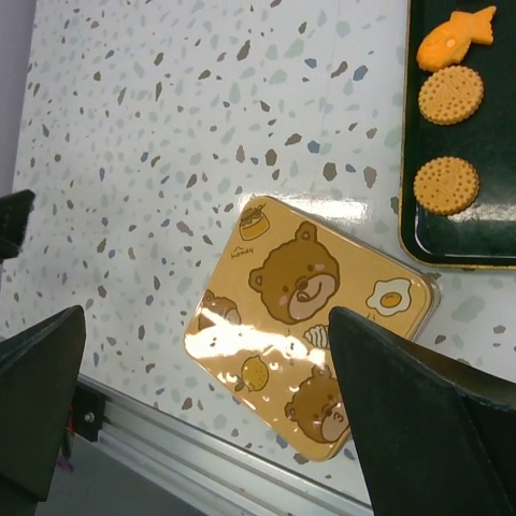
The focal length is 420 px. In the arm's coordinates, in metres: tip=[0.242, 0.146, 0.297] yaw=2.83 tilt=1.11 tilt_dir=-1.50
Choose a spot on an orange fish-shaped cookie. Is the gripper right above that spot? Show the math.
Orange fish-shaped cookie: pixel (443, 48)
Spot straight below the gripper: (400, 312)
Offset right in the picture ≈ 0.050 m
Offset up in the picture ≈ 0.220 m
Picture right, in the arm's axes = (cos(yaw), sin(yaw)) = (cos(2.83), sin(2.83)) = (-0.952, 0.307)
Picture up, in the arm's axes = (-sin(yaw), cos(yaw)) = (-0.307, -0.952)
Move = offset right × picture right + offset up × picture up = 0.050 × (-0.952, 0.307) + 0.220 × (-0.307, -0.952) = (-0.115, -0.194) m
Target = tip + move = (0.242, 0.146) + (-0.115, -0.194) = (0.127, -0.048) m
Distance to move = √((-0.115)² + (-0.194)²) = 0.226 m
Lined up (within 0.02 m)? 0.226 ≥ 0.02, so no
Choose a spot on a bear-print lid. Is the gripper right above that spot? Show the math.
Bear-print lid: pixel (257, 332)
Spot straight below the gripper: (400, 312)
Offset right in the picture ≈ -0.111 m
Offset up in the picture ≈ -0.019 m
Picture right, in the arm's axes = (cos(yaw), sin(yaw)) = (cos(2.83), sin(2.83)) = (-0.952, 0.307)
Picture up, in the arm's axes = (-sin(yaw), cos(yaw)) = (-0.307, -0.952)
Move = offset right × picture right + offset up × picture up = -0.111 × (-0.952, 0.307) + (-0.019) × (-0.307, -0.952) = (0.112, -0.016) m
Target = tip + move = (0.242, 0.146) + (0.112, -0.016) = (0.354, 0.130) m
Distance to move = √(0.112² + (-0.016)²) = 0.113 m
Lined up (within 0.02 m)? 0.113 ≥ 0.02, so no
